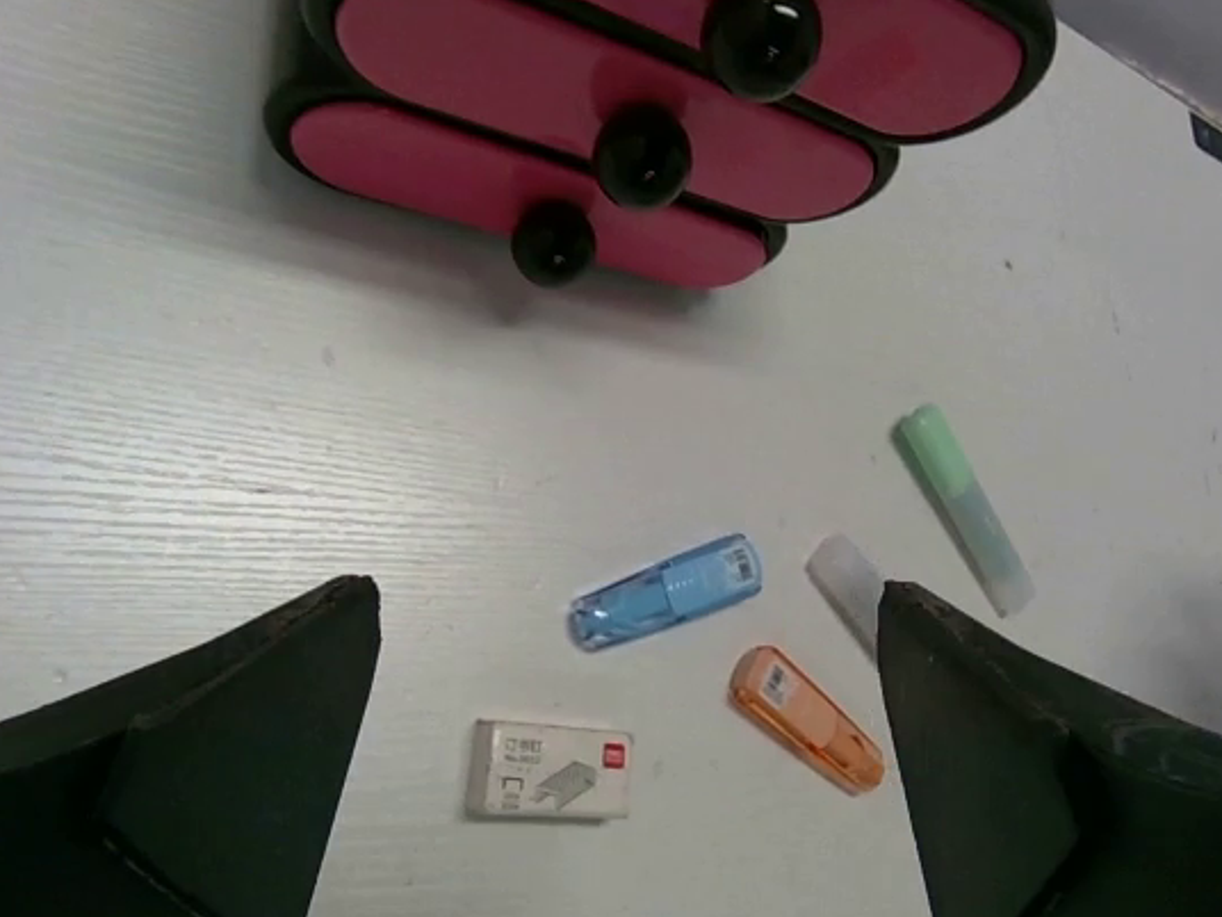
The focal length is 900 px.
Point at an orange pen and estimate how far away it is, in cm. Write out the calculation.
Position in the image: (771, 690)
Opposite edges: (790, 746), (829, 696)
Size in the image = sqrt((829 - 790)^2 + (746 - 696)^2) = 63 px
True size: about 2.7 cm
Distance = focal length * true size / size in the image = 900 * 2.7 / 63 = 38.6 cm
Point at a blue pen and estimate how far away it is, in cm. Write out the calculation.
Position in the image: (714, 575)
Opposite edges: (653, 567), (676, 624)
Size in the image = sqrt((676 - 653)^2 + (624 - 567)^2) = 61 px
True size: about 2.4 cm
Distance = focal length * true size / size in the image = 900 * 2.4 / 61 = 35.4 cm
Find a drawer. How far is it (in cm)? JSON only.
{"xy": [436, 39], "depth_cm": 23.8}
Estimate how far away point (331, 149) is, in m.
0.285
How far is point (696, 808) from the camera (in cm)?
34.6
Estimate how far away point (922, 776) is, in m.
0.123
